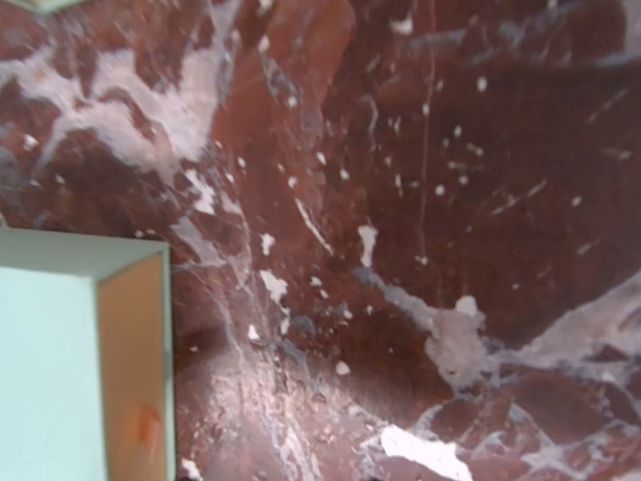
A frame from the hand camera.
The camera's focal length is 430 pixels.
Input: What distance separates the spot at (98, 172) from the camera? Report lengths in centimetres. Just the number.
Output: 12.3
Input: The spot at (491, 371) — depth? Report lengths in centimetres. Just the number.
Output: 11.8
Input: how far away is the spot at (182, 450) from the camera in this shot
Report lengths in centimetres. Just the number.
Output: 13.5
